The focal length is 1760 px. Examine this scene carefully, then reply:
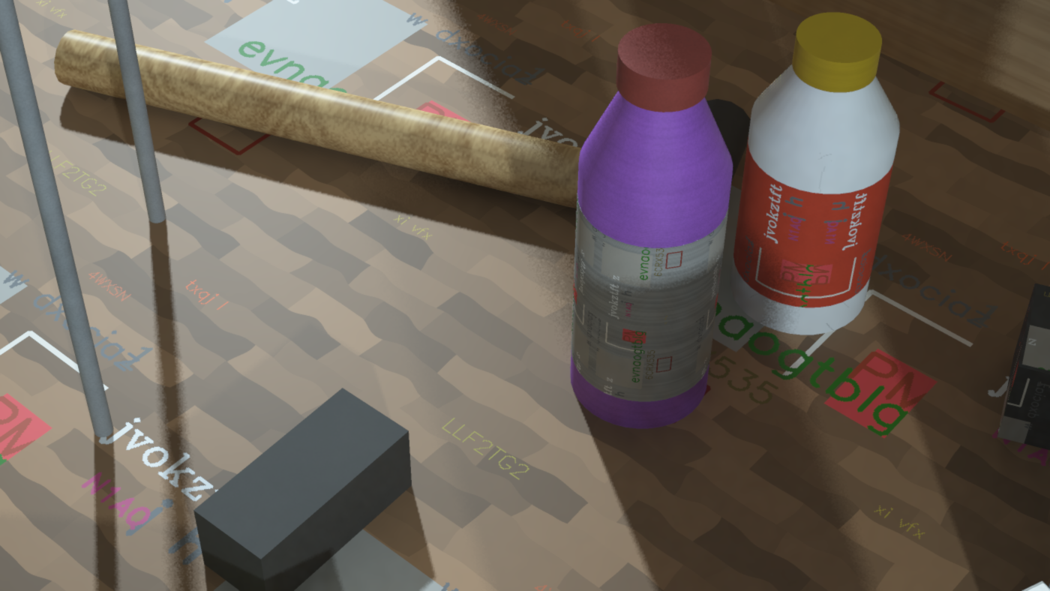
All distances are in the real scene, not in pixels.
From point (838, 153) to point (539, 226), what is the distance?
0.492 ft

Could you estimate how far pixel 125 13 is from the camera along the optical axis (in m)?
0.66

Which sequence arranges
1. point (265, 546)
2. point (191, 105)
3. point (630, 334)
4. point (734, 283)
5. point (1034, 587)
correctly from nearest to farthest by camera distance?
point (1034, 587)
point (265, 546)
point (630, 334)
point (734, 283)
point (191, 105)

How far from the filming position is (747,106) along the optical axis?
2.582 ft

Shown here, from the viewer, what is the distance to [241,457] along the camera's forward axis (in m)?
0.64

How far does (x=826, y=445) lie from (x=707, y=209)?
11.6cm

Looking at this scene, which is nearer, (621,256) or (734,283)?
(621,256)

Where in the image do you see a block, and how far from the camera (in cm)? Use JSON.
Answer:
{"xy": [304, 496], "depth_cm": 58.8}

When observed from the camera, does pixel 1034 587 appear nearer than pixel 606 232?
Yes

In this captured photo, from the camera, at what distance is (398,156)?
0.74 meters

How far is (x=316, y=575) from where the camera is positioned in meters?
0.60

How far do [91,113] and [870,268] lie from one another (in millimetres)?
347

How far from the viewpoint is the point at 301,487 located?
1.938ft

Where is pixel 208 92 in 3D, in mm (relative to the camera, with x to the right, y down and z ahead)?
(-136, -87, 757)

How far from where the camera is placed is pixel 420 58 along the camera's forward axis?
81.0 centimetres

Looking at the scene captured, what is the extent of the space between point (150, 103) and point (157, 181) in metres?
0.07

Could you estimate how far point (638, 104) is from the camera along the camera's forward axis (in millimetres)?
561

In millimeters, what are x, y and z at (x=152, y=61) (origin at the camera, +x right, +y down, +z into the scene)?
(-162, -102, 765)
